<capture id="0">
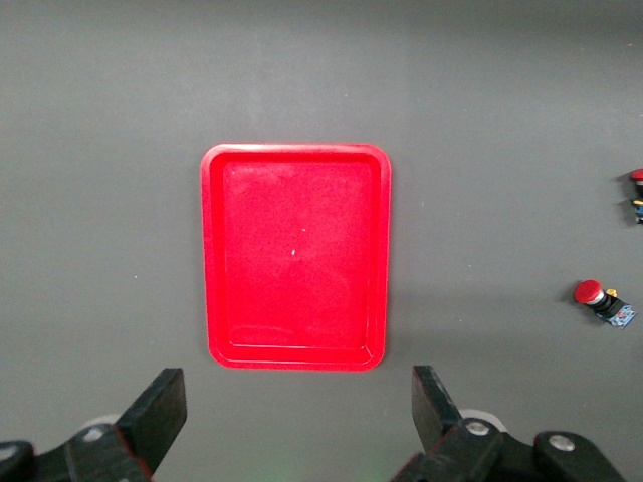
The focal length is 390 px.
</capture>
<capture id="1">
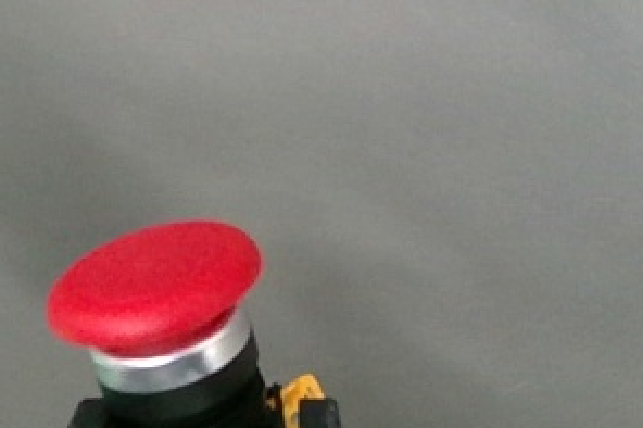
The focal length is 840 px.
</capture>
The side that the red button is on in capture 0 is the right.
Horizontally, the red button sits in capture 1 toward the left.
